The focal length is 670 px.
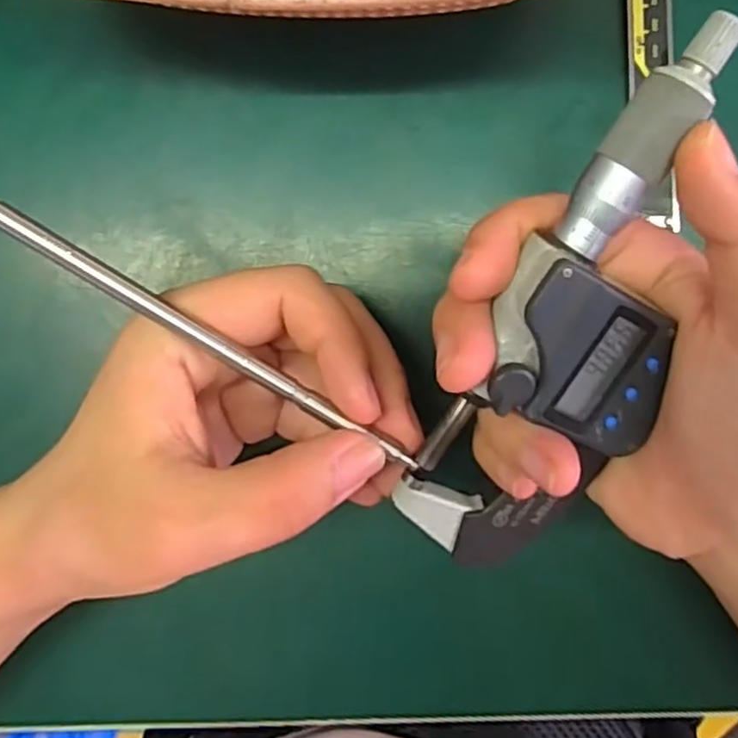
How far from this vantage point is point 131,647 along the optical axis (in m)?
0.263

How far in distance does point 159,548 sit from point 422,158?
150mm

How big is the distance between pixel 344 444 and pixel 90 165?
0.503 feet

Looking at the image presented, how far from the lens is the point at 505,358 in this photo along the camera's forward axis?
0.171 meters

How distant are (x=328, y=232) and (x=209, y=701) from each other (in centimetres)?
16.5

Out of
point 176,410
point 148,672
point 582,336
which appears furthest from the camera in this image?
point 148,672

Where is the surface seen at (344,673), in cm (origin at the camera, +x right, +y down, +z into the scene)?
(-0.5, 9.9, 26.2)

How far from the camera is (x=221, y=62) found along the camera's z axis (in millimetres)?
240

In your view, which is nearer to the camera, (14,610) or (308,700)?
(14,610)

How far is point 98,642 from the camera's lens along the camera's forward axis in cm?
26.1

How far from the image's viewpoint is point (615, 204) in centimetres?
15.3

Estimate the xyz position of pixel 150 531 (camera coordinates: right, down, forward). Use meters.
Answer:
(-0.049, 0.034, 0.173)

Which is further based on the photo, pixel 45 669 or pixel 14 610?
pixel 45 669

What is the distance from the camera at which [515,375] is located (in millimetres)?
168

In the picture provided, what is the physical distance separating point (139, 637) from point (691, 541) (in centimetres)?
18.4

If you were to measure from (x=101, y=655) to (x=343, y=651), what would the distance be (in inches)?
3.17

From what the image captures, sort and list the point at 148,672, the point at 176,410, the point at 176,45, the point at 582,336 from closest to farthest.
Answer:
1. the point at 582,336
2. the point at 176,410
3. the point at 176,45
4. the point at 148,672

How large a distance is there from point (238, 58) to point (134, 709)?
0.230m

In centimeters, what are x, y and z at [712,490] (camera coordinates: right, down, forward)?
(8.7, 2.8, 16.9)

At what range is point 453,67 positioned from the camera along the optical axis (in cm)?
22.8

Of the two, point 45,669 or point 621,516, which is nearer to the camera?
point 621,516

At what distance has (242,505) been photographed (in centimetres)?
17.4

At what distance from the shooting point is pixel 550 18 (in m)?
0.220
